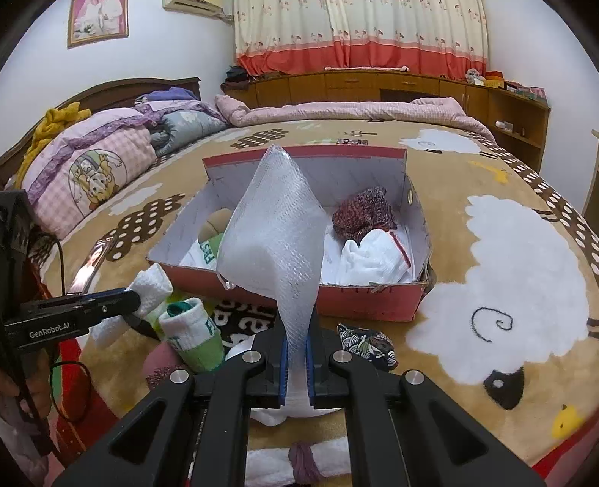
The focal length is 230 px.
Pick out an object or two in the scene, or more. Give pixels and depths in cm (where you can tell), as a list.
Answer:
- white sock [374, 257]: 18.8 cm
- patterned pouch [368, 347]: 13.4 cm
- red cardboard box [370, 301]: 16.6 cm
- white mesh bag [275, 232]

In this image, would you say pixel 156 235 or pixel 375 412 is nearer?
pixel 375 412

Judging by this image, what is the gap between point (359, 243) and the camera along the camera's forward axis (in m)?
0.223

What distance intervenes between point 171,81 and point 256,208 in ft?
7.246

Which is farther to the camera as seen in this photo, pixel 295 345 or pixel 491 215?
pixel 491 215

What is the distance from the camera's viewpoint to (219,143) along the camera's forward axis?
908 millimetres

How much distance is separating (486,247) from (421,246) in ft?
0.402

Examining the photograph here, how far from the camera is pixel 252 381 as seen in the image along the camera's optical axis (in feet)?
0.218

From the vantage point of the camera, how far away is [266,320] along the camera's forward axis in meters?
0.200

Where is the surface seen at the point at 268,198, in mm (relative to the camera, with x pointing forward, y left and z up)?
(111, 15, 22)

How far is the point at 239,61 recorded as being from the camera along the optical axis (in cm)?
202.1

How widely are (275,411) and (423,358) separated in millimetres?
116

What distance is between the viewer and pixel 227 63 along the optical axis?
207.3 centimetres

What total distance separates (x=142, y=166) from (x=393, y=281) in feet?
3.366

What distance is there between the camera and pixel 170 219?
374 millimetres

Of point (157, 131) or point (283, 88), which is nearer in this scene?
point (157, 131)

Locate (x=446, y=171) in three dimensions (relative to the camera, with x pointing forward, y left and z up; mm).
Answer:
(401, -306, 152)

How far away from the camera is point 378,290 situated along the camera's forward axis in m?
0.154
